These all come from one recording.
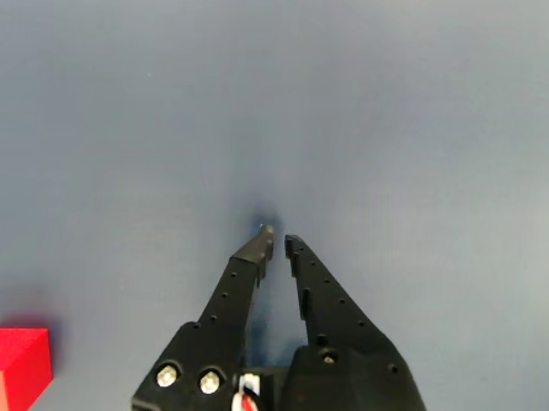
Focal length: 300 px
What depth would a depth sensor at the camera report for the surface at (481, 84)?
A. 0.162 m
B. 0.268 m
A
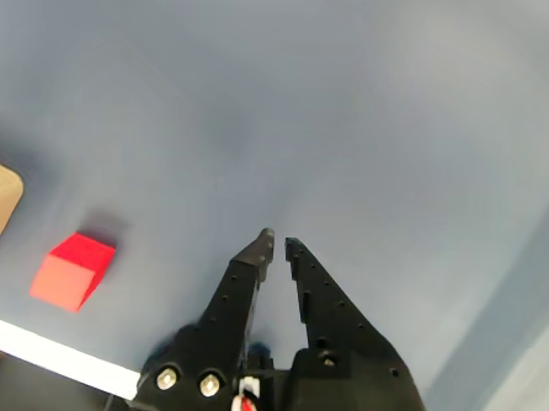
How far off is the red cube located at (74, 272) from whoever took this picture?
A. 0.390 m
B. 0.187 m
B
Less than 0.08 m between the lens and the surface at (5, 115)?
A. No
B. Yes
A
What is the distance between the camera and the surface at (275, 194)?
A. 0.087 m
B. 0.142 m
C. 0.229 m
C
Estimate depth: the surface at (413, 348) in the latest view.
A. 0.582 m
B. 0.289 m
B
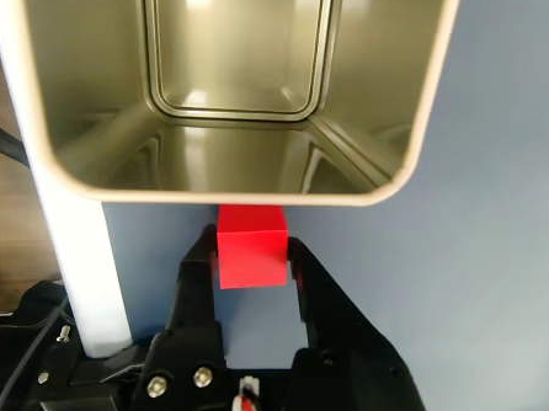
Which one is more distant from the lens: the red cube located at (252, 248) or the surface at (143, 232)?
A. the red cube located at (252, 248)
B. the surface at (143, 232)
B
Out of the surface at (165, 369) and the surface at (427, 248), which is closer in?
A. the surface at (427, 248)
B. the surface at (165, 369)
B
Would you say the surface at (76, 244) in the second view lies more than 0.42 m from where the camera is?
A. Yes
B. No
B
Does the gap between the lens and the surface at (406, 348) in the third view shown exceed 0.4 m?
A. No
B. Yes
A
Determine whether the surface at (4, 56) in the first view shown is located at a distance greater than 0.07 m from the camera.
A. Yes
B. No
A
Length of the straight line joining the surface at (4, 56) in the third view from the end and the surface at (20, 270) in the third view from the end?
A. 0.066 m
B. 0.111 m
B
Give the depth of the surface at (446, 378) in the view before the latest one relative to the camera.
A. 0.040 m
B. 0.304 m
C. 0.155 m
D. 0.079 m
B
